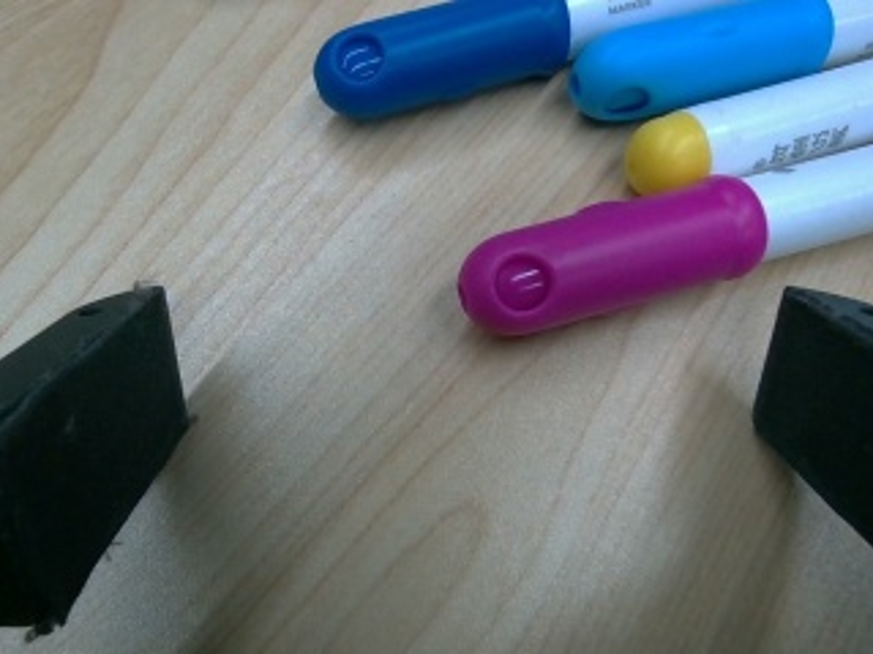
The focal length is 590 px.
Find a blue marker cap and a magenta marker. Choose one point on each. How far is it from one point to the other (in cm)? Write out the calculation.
Blue marker cap: at (410, 61), depth ~ 10.6 cm
Magenta marker: at (579, 265), depth ~ 8.8 cm
Gap in the image plane ~ 4.6 cm
Depth gap = 10.6 - 8.8 = 1.8 cm
Straight-line distance = sqrt(gap in the image plane**2 + depth gap**2) = sqrt(4.6**2 + 1.8**2) = 4.9 cm
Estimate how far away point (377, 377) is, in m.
0.097
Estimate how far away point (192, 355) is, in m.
0.098
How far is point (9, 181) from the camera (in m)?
0.111
